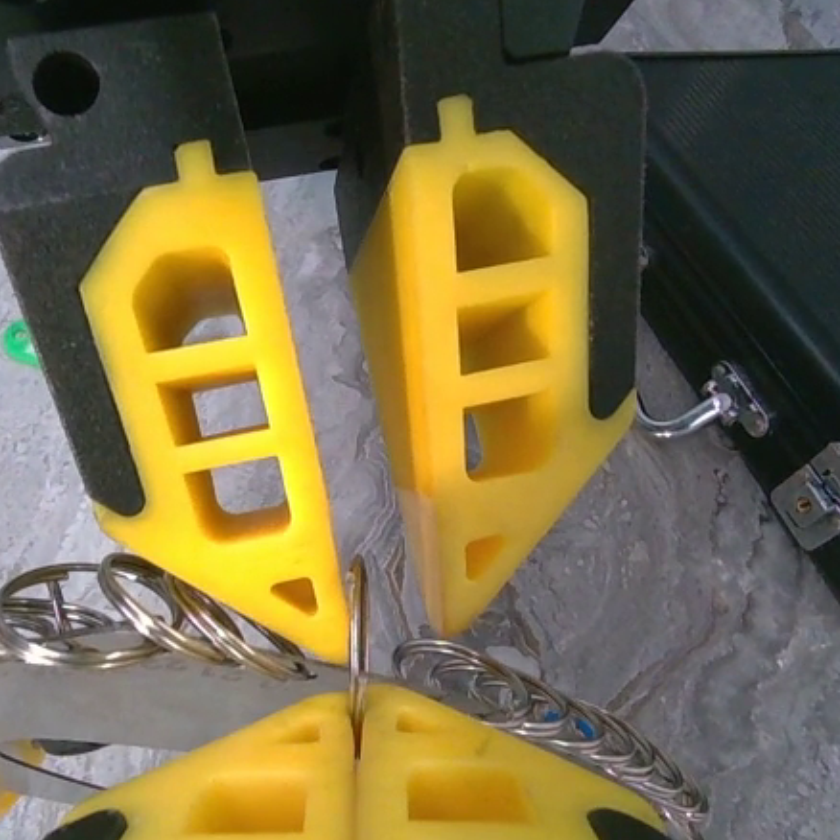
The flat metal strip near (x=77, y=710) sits forty-eight millimetres from the gripper's fingertips.
